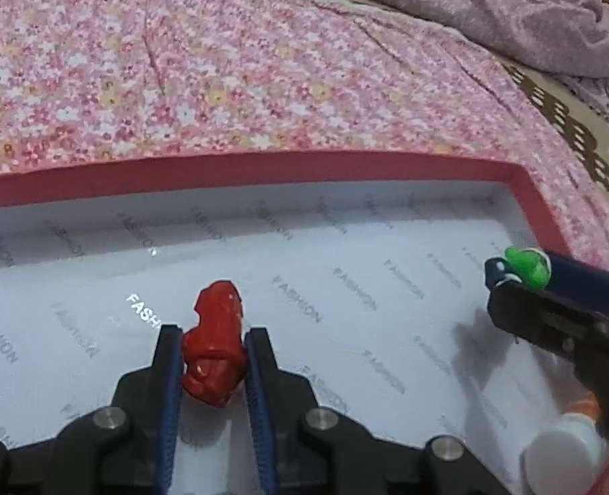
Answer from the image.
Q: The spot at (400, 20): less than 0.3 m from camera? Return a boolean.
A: false
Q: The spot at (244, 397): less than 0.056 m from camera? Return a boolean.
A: false
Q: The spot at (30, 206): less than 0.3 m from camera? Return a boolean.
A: true
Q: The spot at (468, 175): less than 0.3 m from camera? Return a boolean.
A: true
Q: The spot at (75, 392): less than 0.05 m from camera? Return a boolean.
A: false
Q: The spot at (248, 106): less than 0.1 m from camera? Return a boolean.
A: false
